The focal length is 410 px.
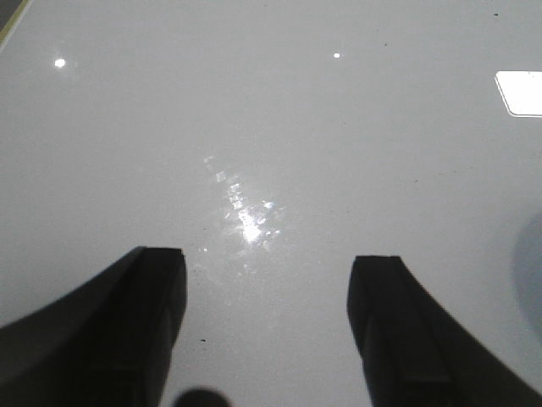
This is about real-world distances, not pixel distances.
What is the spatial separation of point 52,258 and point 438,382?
1.129ft

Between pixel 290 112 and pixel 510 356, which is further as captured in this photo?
pixel 290 112

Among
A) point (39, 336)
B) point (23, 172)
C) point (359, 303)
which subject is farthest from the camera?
point (23, 172)

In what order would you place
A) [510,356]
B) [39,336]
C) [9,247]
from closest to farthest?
[39,336]
[510,356]
[9,247]

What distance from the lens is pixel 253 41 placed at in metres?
0.517

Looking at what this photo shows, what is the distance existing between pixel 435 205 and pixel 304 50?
24.9 centimetres

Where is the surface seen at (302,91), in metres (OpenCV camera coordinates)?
(0.035, -0.104, 0.463)

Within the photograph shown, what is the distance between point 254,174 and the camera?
0.394 m

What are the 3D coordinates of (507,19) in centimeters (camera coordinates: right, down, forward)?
(30.5, -21.4, 54.1)

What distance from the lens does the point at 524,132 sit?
1.392ft

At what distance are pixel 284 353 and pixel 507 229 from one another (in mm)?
218

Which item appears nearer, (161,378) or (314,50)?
(161,378)

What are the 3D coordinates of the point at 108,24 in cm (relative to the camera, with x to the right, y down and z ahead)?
(-21.0, -20.7, 53.9)

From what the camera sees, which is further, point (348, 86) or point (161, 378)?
point (348, 86)

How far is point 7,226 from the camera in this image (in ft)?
1.187

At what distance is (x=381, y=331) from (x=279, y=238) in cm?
26.9

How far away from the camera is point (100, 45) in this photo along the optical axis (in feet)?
1.683

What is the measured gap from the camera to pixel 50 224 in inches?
14.31

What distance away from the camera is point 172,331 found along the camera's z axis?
0.330 ft

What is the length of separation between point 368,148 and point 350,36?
185 millimetres

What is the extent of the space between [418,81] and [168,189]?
0.987 ft

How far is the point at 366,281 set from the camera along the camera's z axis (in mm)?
101

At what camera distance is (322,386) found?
0.287 m
